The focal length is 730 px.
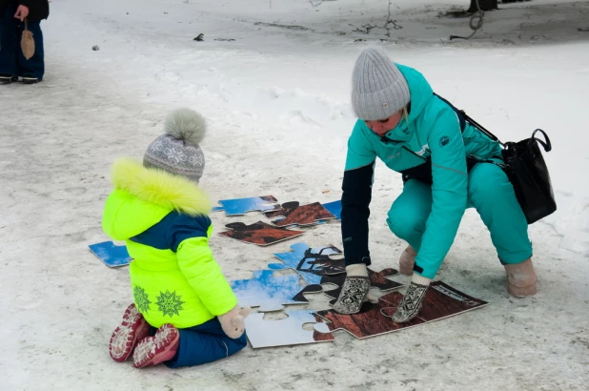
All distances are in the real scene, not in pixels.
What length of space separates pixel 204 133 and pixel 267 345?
2.98ft

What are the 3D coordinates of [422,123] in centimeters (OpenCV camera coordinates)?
(55, -31, 311)

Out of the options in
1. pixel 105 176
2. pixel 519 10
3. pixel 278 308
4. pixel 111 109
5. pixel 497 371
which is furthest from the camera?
pixel 519 10

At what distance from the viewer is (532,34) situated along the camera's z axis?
34.9 feet

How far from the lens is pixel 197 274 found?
8.79 ft

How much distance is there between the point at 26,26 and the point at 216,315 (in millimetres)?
6267

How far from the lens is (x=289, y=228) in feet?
14.0

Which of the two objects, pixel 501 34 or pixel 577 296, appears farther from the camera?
pixel 501 34

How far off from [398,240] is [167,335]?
5.79ft

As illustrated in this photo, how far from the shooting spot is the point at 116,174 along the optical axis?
9.12 ft

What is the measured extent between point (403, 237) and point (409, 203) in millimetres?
183

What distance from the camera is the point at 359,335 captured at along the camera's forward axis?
308 cm

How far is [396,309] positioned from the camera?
3.28 m

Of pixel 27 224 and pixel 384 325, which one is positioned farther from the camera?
pixel 27 224

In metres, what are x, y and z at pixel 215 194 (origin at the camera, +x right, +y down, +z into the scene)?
(-0.53, -0.01, 4.89)

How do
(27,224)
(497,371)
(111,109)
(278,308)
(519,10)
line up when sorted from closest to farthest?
(497,371) → (278,308) → (27,224) → (111,109) → (519,10)

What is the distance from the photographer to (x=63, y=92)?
26.1 ft

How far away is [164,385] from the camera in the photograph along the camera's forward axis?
2.72m

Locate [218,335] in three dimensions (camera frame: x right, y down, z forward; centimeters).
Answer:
(-30, 55, 288)

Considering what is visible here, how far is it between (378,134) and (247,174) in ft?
7.16

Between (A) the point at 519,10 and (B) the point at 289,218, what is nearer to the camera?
(B) the point at 289,218

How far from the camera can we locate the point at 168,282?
9.20 ft

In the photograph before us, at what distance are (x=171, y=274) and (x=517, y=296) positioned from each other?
1654 millimetres
